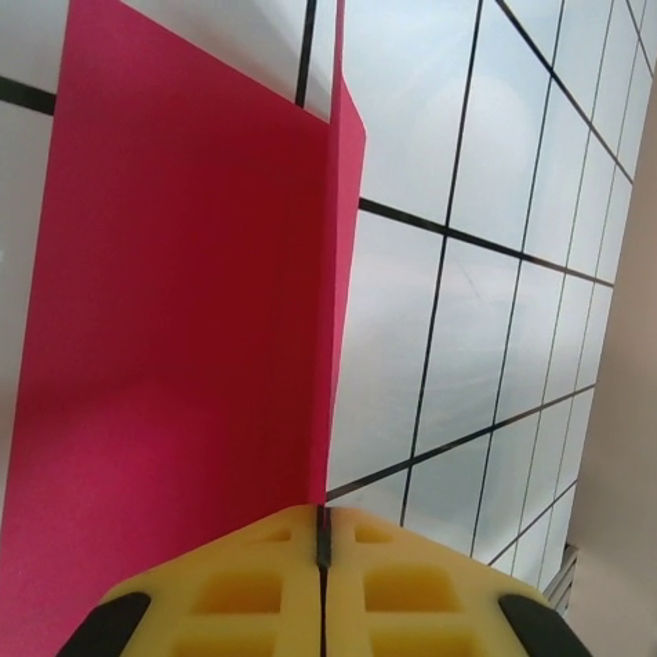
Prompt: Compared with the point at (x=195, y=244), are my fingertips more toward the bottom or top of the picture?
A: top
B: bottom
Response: B

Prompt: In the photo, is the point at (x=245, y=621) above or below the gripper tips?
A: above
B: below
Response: B

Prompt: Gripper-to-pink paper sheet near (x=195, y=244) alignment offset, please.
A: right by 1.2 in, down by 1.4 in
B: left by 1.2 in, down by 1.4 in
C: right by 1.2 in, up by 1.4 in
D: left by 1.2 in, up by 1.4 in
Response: D

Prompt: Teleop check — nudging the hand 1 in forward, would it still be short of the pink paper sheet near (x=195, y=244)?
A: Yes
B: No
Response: A

